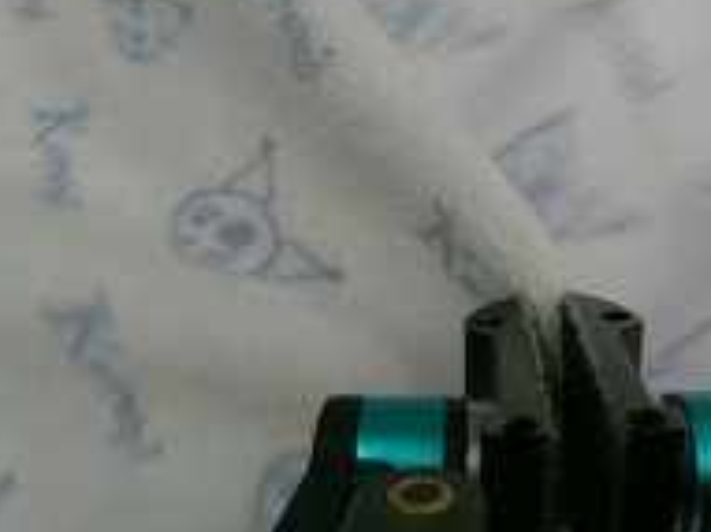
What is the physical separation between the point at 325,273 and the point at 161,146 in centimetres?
4.5

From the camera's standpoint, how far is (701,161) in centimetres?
14.8

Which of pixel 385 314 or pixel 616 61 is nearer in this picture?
pixel 385 314

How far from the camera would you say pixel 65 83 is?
6.79 inches

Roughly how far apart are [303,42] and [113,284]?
5.6 cm

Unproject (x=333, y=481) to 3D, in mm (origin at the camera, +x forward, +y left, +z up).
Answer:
(79, 2, -21)

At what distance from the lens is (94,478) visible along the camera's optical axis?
125 millimetres

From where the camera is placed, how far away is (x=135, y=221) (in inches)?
5.83

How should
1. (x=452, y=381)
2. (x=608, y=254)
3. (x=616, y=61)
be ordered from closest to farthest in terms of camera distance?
(x=452, y=381) → (x=608, y=254) → (x=616, y=61)

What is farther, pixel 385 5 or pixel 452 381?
pixel 385 5

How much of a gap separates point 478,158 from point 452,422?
0.207 ft

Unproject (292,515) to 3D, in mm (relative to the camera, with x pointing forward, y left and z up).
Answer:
(74, 6, -23)

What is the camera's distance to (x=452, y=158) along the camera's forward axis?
0.134 m

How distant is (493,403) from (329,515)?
0.022 metres

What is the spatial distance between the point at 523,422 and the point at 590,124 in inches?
3.63

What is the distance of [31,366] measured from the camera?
0.136m

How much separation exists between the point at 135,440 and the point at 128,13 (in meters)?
0.093

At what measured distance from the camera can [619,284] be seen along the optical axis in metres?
0.137

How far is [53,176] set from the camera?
0.158m

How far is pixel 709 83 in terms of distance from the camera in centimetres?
15.8

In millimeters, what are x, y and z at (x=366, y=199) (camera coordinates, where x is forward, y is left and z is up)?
(139, -2, 11)

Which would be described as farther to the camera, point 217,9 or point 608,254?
point 217,9

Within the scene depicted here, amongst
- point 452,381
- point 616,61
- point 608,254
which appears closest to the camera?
point 452,381
